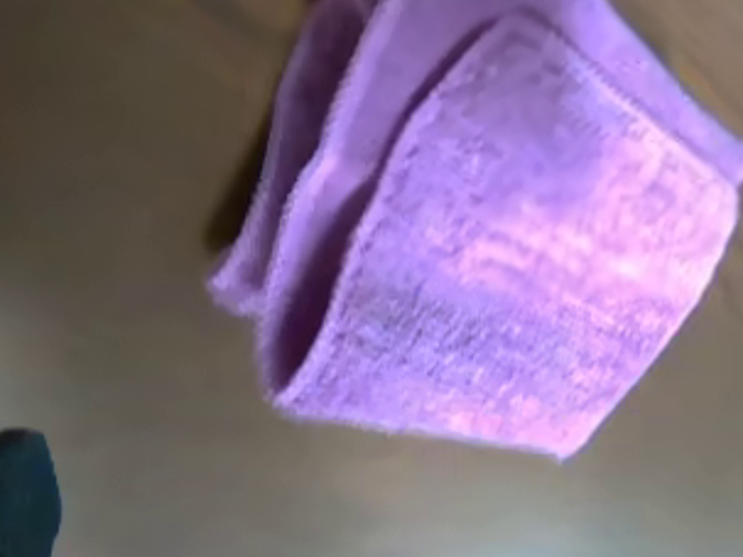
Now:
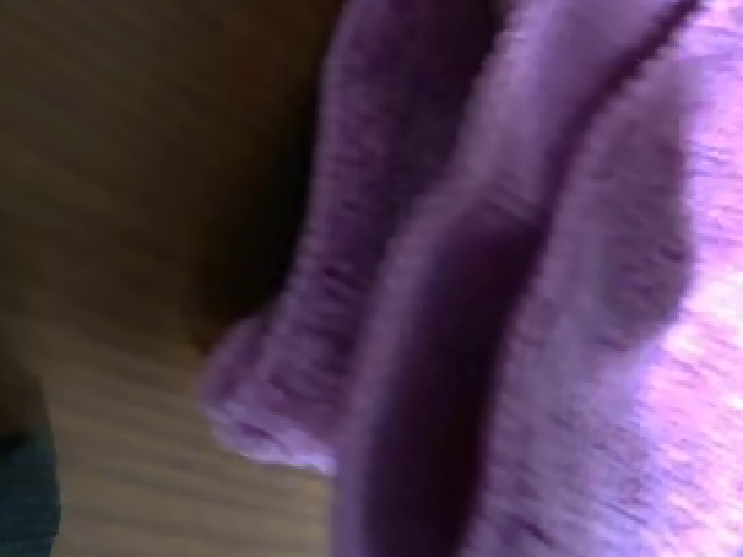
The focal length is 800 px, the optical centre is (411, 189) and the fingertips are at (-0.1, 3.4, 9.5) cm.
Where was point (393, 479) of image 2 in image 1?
[294, 316]
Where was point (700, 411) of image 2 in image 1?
[536, 301]
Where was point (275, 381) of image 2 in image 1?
[239, 272]
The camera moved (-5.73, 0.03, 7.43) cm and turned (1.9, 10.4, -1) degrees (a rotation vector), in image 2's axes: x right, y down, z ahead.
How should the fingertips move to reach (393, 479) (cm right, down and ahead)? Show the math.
Same point in image 1: (294, 316)
Lens distortion: small
With the camera's turn undone = (294, 316) rotated by (-1.9, -10.4, 1) degrees = (136, 346)
Shift in x = 136 - 393 = -257 px
Pixels from centre = 136 - 411 = -275 px
Depth = (focal length * move right - pixels from centre * move ahead) / shift = (800 * (-5.73) - (-275) * 7.43) / (-257) = (-4584 - (-2043.25)) / (-257) = -2540.75 / (-257) = 9.9 cm
Right of the camera = (x - centre x) * depth / focal length = (393 - 411) * 9.9 / 800 = -0.2 cm
Down from the camera = (y - centre y) * depth / focal length = (479 - 189) * 9.9 / 800 = 3.6 cm
From the fingertips = (right, down, depth) - fingertips = (-0.2, 3.6, 9.9) - (-0.1, 3.4, 9.5) = (-0.1, 0.2, 0.4) cm
If I closed now, would that point be between the fingertips? yes
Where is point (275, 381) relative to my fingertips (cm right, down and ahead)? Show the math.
Same point in image 1: (239, 272)
Lens distortion: small
With the camera's turn undone = (239, 272) rotated by (-1.9, -10.4, 1) degrees = (76, 300)
Shift in x = 76 - 275 = -199 px
Pixels from centre = 76 - 411 = -335 px
Depth = (focal length * move right - pixels from centre * move ahead) / shift = (800 * (-5.73) - (-335) * 7.43) / (-199) = (-4584 - (-2489.05)) / (-199) = -2094.95 / (-199) = 10.5 cm
Right of the camera = (x - centre x) * depth / focal length = (275 - 411) * 10.5 / 800 = -1.8 cm
Down from the camera = (y - centre y) * depth / focal length = (381 - 189) * 10.5 / 800 = 2.5 cm
From the fingertips = (right, down, depth) - fingertips = (-1.8, 2.5, 10.5) - (-0.1, 3.4, 9.5) = (-1.7, -0.9, 1.0) cm
If I closed now, would that point be between the fingertips? maybe
